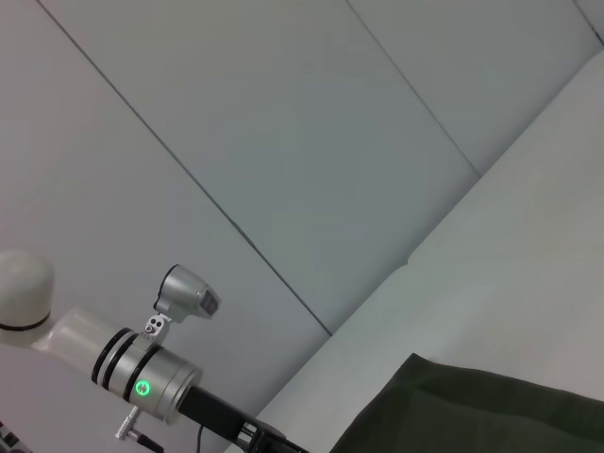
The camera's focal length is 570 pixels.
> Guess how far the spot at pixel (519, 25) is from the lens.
Maybe 105.9 cm.
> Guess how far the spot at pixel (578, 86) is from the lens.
Maybe 101.7 cm.
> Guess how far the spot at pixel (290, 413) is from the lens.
Maybe 74.1 cm.
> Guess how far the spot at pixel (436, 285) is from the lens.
Maybe 74.8 cm.
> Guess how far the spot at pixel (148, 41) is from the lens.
Maybe 84.9 cm.
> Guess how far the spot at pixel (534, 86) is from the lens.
Maybe 106.3 cm.
